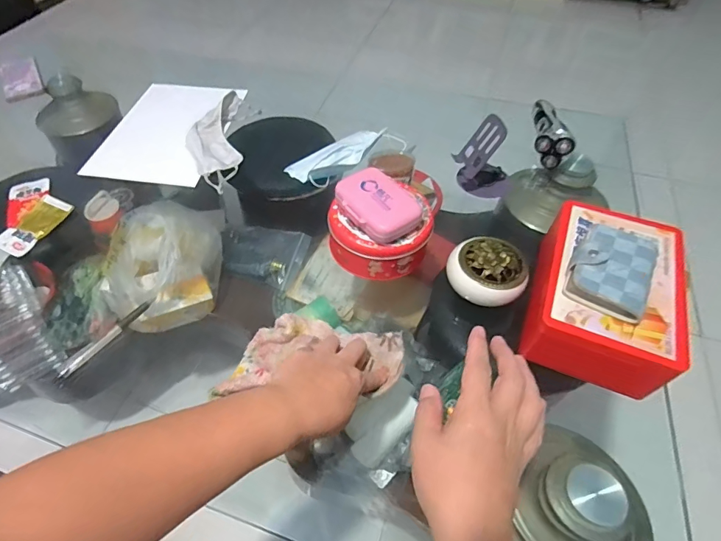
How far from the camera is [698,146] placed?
2.090 meters

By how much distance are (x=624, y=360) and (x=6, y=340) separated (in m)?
0.811

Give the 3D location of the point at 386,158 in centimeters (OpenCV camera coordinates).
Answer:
(3.3, -15.6, 59.7)

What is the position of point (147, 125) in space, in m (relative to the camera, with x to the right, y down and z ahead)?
(-0.403, -0.273, 0.760)

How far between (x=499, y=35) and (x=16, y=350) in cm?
257.9

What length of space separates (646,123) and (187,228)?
2420mm

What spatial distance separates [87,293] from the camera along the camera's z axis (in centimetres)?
66.1

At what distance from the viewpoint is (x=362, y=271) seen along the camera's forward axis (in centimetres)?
55.3

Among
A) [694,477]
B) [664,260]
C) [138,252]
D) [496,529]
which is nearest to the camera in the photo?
[496,529]

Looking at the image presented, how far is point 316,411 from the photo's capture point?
347mm

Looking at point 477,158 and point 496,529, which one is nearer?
point 496,529

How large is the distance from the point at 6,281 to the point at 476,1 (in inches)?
100.33

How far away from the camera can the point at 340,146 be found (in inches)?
27.97

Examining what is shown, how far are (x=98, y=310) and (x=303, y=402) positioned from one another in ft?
1.640

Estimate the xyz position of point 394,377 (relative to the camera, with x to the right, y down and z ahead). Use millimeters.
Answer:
(35, 116, 467)

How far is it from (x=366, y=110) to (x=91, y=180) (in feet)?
3.994

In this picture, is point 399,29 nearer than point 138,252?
No

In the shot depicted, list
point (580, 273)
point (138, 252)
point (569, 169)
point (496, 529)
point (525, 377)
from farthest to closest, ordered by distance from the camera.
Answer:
point (569, 169)
point (138, 252)
point (580, 273)
point (525, 377)
point (496, 529)

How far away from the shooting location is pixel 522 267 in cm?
52.1

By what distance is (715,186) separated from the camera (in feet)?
6.543

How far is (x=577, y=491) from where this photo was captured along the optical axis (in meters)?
0.427

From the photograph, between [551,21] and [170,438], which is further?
[551,21]

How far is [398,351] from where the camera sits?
0.473 m
